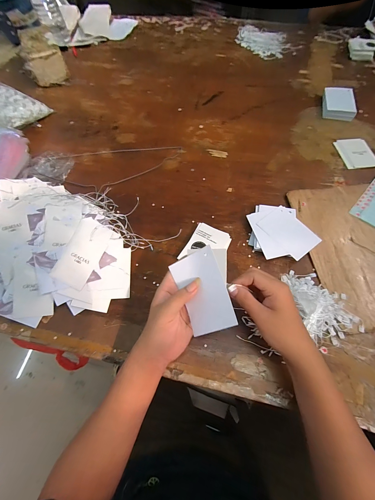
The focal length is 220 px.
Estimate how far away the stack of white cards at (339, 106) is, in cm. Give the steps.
Edges: (322, 104), (356, 104)
Actual size ≈ 9.1 cm
Size in pixels = 356 − 322 = 34 px
Depth = focal length × actual size ÷ size in pixels = 220 × 9.1 ÷ 34 = 58.9 cm
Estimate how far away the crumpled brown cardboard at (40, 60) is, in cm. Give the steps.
Edges: (30, 28), (51, 86)
Actual size ≈ 19.9 cm
Size in pixels = √((51 − 30)² + (86 − 28)²) = 62 px
Depth = focal length × actual size ÷ size in pixels = 220 × 19.9 ÷ 62 = 70.6 cm
